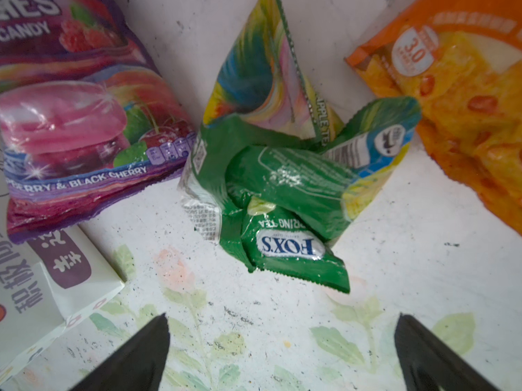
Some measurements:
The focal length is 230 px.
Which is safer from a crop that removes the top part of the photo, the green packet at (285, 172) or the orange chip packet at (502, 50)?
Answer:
the green packet
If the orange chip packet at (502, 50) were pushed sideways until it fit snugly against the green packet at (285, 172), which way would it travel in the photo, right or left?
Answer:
left
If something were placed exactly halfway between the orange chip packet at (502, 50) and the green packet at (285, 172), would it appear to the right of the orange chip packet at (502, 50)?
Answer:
no
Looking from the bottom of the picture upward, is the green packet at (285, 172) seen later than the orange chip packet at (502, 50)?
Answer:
no
